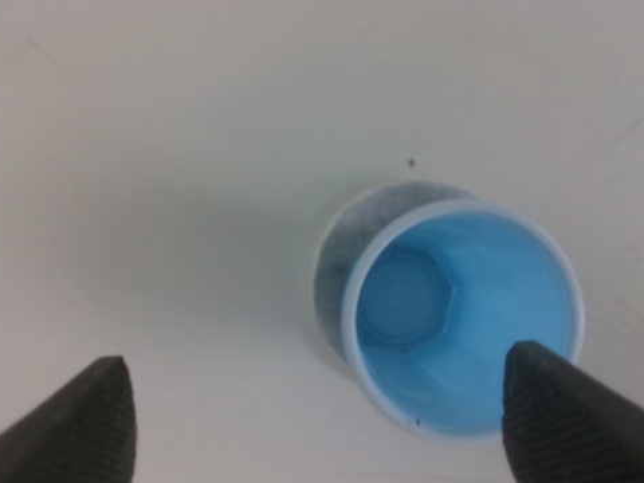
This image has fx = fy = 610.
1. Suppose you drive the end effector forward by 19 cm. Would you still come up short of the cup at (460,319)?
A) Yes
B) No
B)
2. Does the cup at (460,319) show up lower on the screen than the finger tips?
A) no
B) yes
A)
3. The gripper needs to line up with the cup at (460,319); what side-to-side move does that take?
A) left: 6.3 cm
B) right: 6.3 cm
B)
